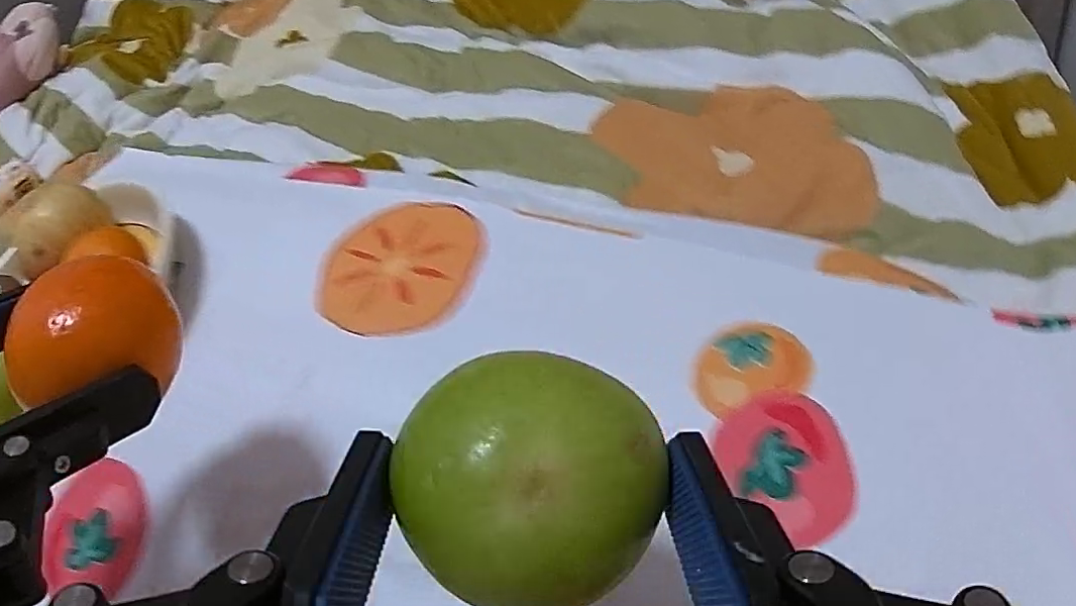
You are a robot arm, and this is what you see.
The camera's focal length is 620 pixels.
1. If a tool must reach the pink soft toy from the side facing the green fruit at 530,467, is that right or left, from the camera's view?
Right
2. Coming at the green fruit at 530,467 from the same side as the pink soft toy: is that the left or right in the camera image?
Left
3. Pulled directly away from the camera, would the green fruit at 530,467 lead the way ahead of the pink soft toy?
No
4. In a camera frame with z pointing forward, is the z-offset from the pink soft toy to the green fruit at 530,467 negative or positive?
Negative
